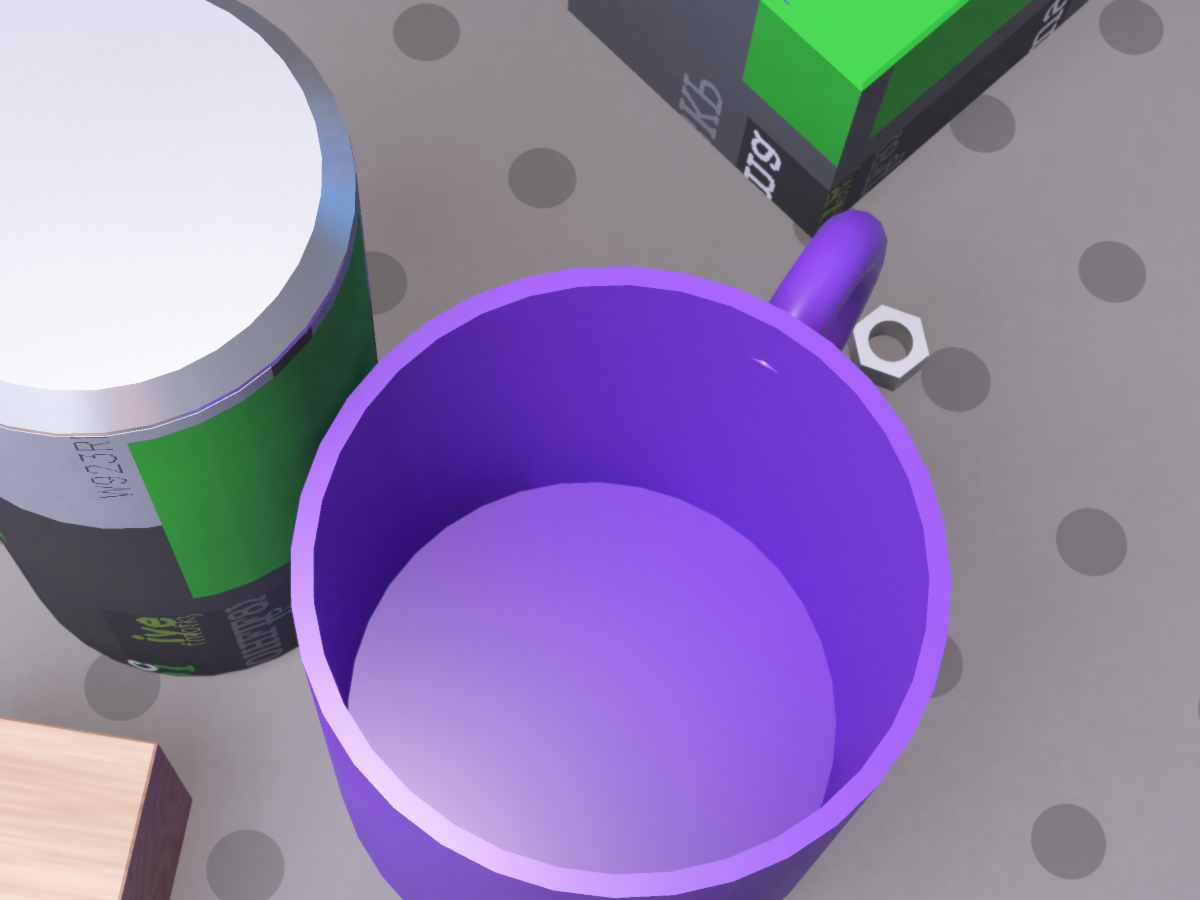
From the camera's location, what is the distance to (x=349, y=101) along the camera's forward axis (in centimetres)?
41.1

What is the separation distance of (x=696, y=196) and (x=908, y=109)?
4.5 centimetres

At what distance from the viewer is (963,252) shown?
0.406 m

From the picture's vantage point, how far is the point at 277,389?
0.271 metres

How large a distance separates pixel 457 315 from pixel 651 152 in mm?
119

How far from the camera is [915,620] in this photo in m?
0.299

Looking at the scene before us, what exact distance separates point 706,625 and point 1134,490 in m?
0.084

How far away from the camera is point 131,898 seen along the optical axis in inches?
12.66

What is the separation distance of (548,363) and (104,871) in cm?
10.0

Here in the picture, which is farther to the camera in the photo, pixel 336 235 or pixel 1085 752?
pixel 1085 752

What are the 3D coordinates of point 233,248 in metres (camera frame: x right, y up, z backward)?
(-0.045, 0.025, -0.264)

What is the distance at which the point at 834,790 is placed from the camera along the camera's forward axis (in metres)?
0.345

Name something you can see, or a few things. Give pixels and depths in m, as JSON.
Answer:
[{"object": "can", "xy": [169, 319], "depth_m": 0.260}]

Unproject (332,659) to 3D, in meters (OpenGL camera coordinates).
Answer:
(-0.040, -0.032, -0.323)

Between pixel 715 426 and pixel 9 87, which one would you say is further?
pixel 715 426

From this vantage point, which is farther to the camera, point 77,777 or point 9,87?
point 77,777

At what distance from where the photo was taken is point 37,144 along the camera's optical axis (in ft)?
0.879

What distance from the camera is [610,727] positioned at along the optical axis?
36.6 centimetres
